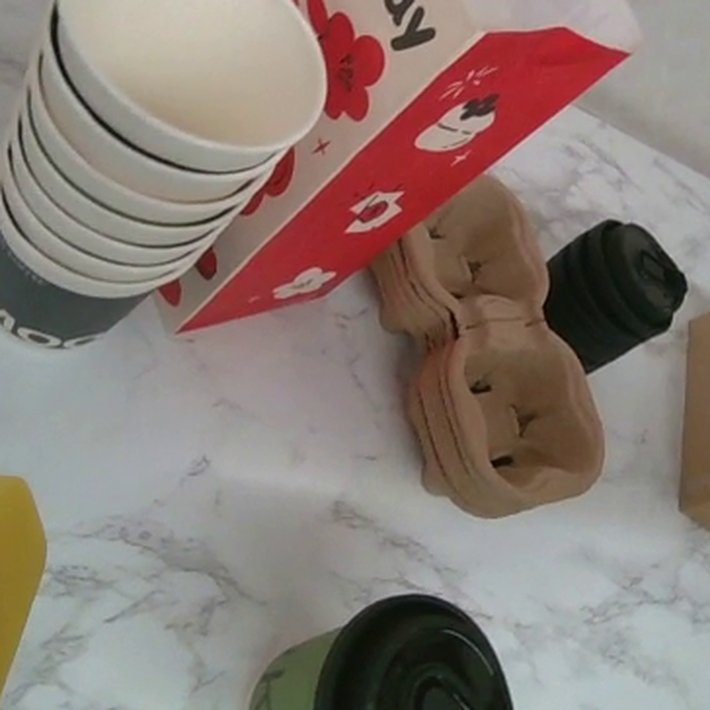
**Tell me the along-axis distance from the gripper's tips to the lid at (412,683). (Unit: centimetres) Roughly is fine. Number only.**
11

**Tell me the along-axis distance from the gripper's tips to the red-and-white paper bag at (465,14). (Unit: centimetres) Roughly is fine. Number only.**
19

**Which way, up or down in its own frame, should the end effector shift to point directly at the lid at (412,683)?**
down

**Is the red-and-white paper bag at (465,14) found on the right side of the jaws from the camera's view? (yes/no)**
yes

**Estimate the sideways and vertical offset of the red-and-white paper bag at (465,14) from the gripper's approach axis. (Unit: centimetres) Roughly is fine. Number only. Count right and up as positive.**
1, 3

